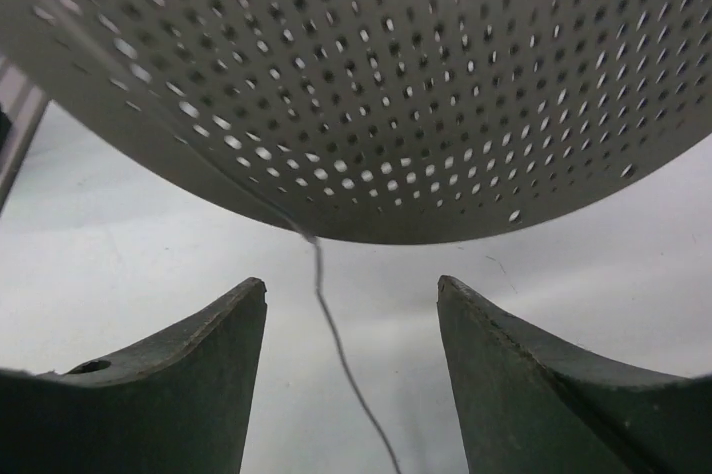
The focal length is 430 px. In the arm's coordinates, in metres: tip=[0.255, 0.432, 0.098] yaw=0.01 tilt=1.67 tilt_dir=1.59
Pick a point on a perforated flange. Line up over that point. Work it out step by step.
Perforated flange: pixel (428, 118)
Going straight down, the gripper lands at: (343, 394)
Offset right in the picture: about 0.013 m
Offset up in the picture: about -0.016 m (measured parallel to the ground, though from here the point appears above the landing spot)
Picture right, in the arm's axes = (cos(yaw), sin(yaw)) = (cos(0.01), sin(0.01)) = (1.000, 0.010)
Picture up, in the arm's axes = (-sin(yaw), cos(yaw)) = (-0.010, 1.000)
Move = offset right * picture right + offset up * picture up = 0.013 * (1.000, 0.010) + (-0.016) * (-0.010, 1.000) = (0.013, -0.016) m
Goal = tip + move = (0.255, 0.432) + (0.013, -0.016) = (0.268, 0.416) m
Distance to move = sqrt(0.013^2 + (-0.016)^2) = 0.021 m
Already lined up (within 0.02 m)? 0.021 >= 0.02, so no
